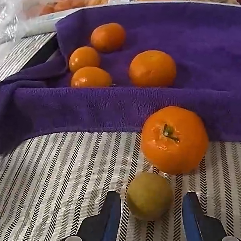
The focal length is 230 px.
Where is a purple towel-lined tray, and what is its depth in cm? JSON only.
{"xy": [221, 114], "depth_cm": 14.7}
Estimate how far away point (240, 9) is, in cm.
26.0
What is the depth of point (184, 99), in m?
0.146
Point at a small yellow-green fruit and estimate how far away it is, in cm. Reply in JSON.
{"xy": [149, 194], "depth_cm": 12.1}
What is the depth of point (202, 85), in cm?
19.6
